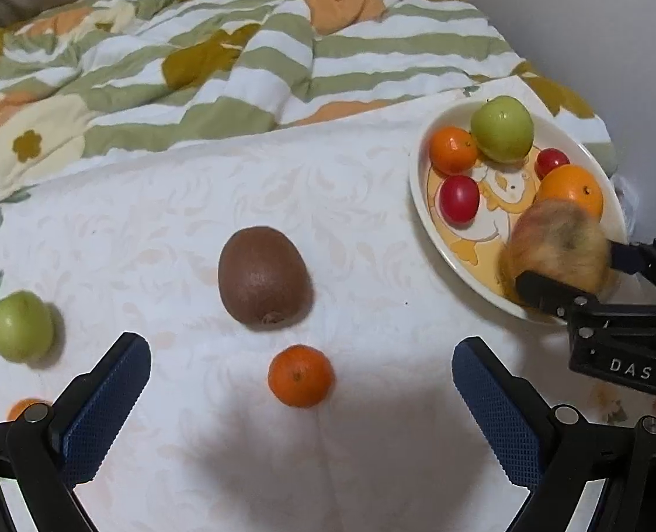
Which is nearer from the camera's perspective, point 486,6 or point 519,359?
point 519,359

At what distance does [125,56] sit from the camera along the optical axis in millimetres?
569

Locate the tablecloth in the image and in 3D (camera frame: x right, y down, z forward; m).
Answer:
(188, 240), at (-0.099, -0.018, 0.243)

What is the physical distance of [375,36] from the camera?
25.72 inches

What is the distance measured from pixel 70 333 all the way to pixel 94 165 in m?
0.399

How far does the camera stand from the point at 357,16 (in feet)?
2.180

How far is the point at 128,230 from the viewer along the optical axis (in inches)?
9.57

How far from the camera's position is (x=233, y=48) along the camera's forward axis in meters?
0.555

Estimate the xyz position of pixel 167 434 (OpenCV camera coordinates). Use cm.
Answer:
(-9.7, 10.7, 19.1)

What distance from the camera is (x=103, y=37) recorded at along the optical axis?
570mm

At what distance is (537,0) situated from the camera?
2.087ft

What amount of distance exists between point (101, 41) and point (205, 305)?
2.461 ft

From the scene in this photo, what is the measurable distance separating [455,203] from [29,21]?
135.5cm

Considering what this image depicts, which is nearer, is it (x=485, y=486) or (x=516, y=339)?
(x=485, y=486)

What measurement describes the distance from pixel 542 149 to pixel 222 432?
13.67 inches

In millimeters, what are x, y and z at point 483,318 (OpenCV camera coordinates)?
(107, 37, 231)

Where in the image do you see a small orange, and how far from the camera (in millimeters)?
(300, 375), 183 millimeters

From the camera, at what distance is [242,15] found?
2.091 ft

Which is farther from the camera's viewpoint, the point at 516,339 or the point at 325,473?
the point at 516,339
